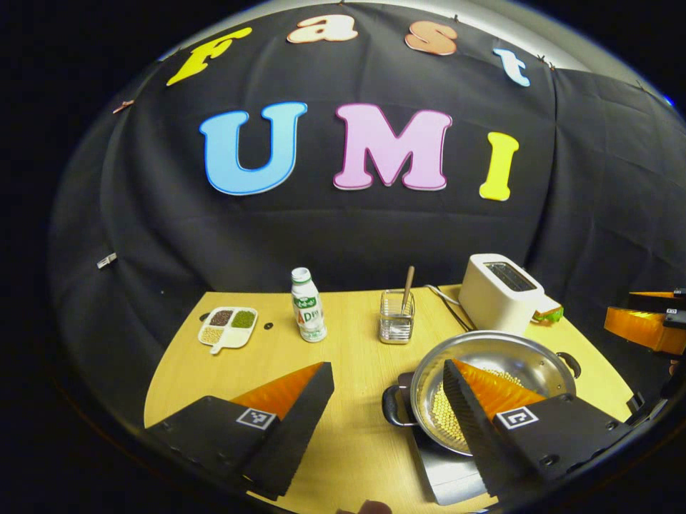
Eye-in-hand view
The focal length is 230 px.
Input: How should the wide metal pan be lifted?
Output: By both side handles, keeping it level.
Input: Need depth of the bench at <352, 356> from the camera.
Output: 17.7 in.
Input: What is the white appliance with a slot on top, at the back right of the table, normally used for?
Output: It is a toaster, normally used for browning slices of bread.
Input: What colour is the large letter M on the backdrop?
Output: The letter M is pinkish purple.
